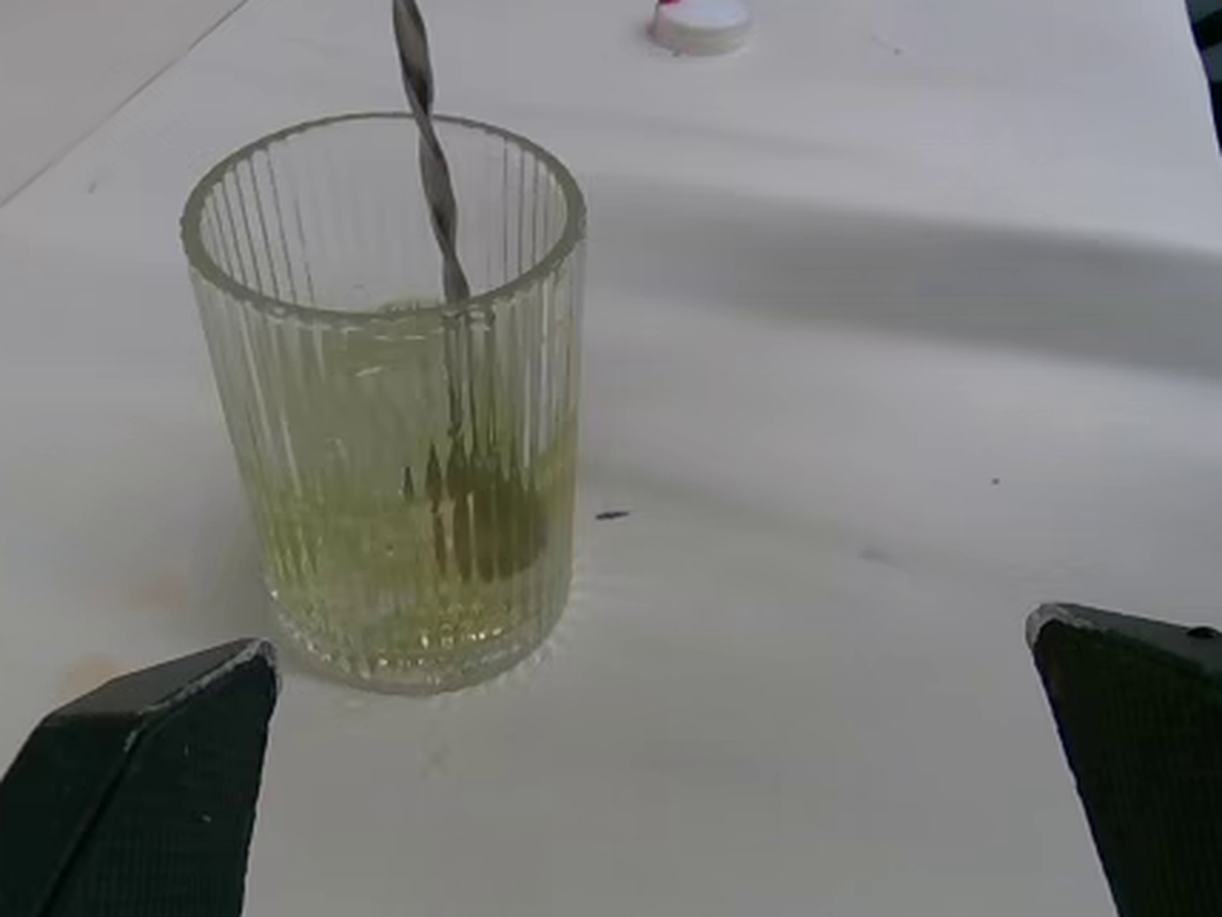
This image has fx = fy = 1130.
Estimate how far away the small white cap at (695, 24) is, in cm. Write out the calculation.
Physical size ≈ 4.0 cm
Endpoints: (650, 24), (750, 24)
Size in the image = 750 - 650 = 100 px
Distance from the camera = focal length * physical size / size in the image = 1130 * 4.0 / 100 = 45.2 cm
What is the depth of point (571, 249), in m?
0.19
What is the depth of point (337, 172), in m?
0.21
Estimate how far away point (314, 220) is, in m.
0.22
